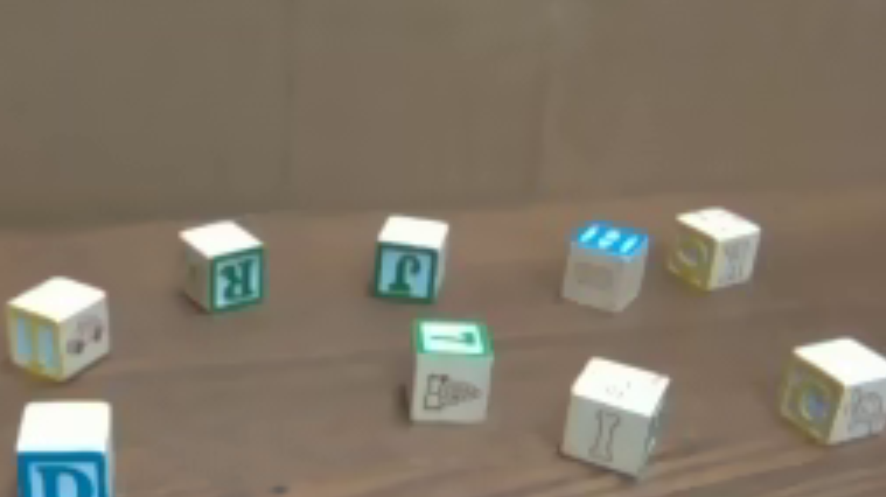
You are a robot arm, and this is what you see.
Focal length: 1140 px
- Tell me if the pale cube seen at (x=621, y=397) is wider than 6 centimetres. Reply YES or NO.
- NO
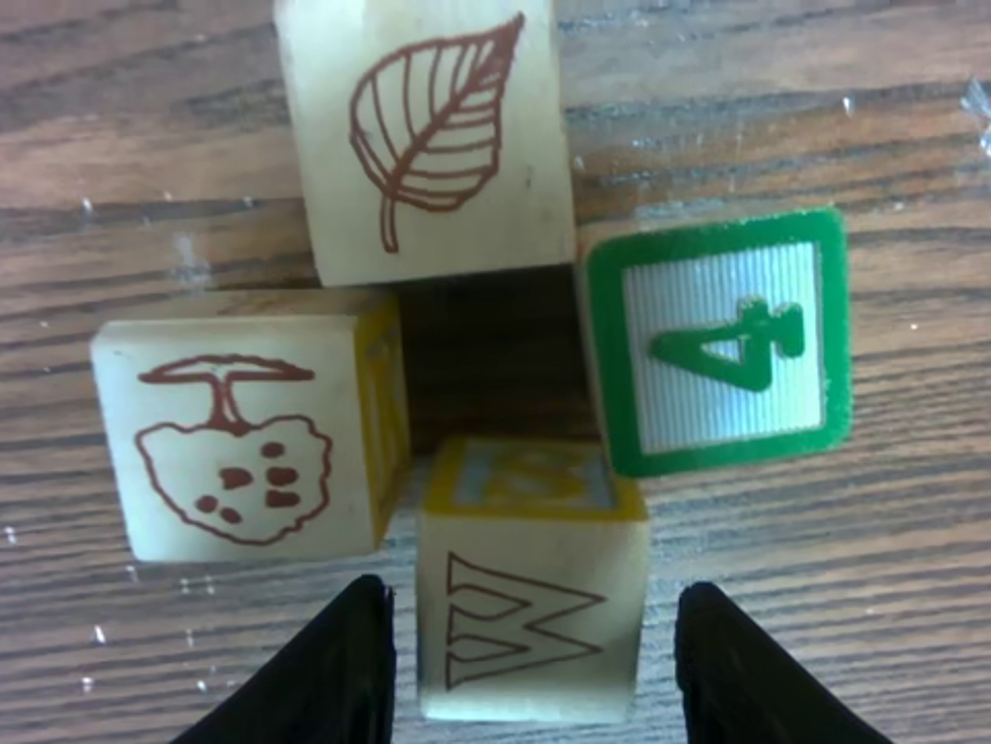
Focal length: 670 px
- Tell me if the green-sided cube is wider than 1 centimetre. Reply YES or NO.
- YES
